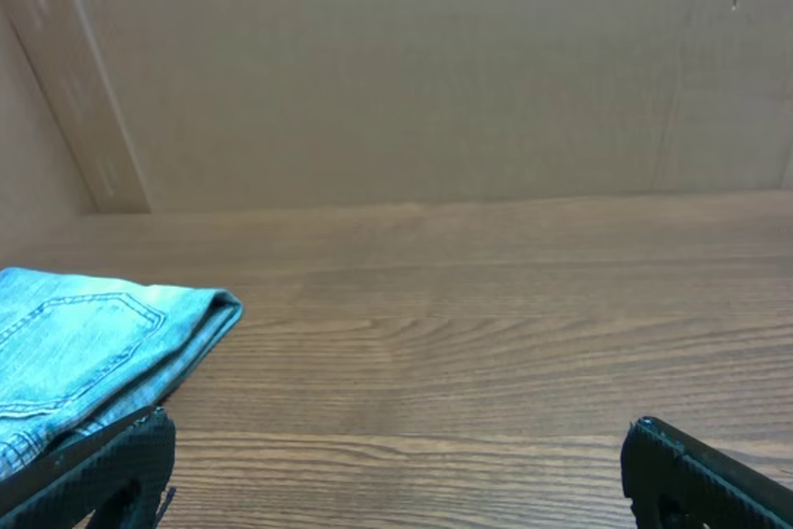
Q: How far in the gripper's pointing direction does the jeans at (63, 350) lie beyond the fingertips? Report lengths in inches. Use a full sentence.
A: Depth-wise, along the approach, the jeans at (63, 350) lies in front of the fingers by 8.7in.
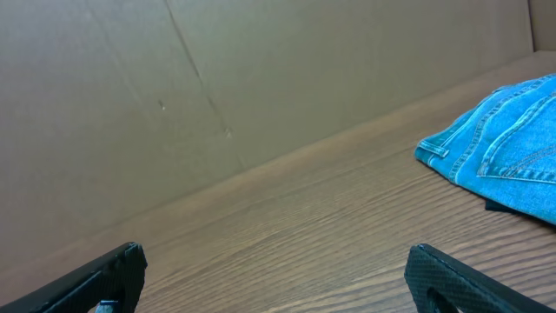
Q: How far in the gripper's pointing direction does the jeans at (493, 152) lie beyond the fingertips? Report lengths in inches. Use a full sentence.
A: Depth-wise, along the approach, the jeans at (493, 152) lies in front of the fingers by 8.8in.
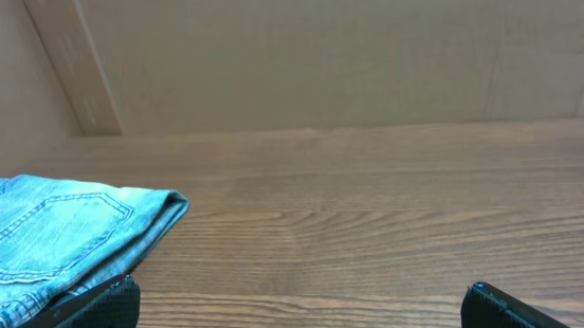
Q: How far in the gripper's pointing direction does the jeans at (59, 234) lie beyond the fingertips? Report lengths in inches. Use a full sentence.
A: Depth-wise, along the approach, the jeans at (59, 234) lies in front of the fingers by 8.7in.
